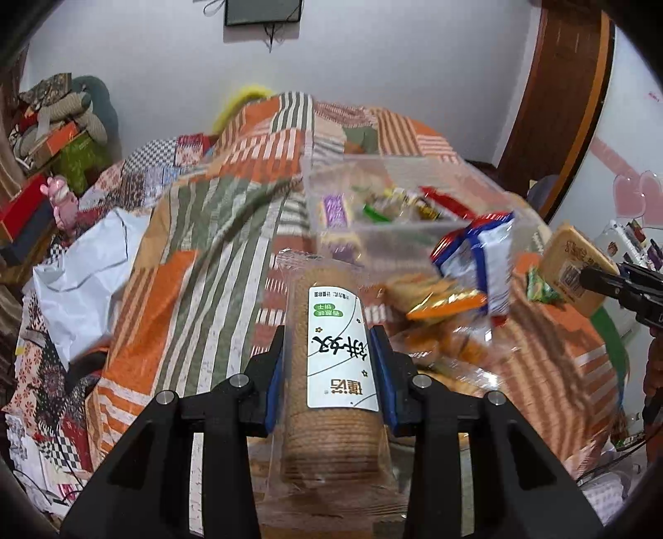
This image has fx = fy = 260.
**How far back from the lens is the patchwork quilt at (199, 265)? Roughly is fine. Answer in a sentence.**
It's 241 mm away.

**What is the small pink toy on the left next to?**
A white bag

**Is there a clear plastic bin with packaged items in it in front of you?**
Yes, there is.

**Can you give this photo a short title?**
Robot Gripper Holding a Packaged Snack

